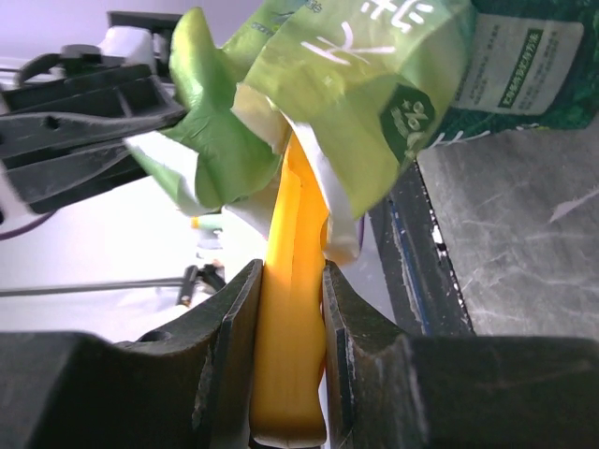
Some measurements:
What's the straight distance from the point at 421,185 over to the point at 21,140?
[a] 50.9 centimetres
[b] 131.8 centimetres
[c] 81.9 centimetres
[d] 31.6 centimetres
[d] 31.6 centimetres

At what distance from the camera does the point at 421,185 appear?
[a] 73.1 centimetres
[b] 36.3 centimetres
[b] 36.3 centimetres

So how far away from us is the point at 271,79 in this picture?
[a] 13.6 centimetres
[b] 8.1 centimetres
[a] 13.6 centimetres

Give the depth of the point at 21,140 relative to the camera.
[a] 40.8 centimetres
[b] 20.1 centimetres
[b] 20.1 centimetres

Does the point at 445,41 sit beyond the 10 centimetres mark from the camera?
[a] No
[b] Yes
[b] Yes

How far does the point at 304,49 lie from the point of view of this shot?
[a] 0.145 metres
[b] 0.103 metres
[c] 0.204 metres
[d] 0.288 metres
[a] 0.145 metres

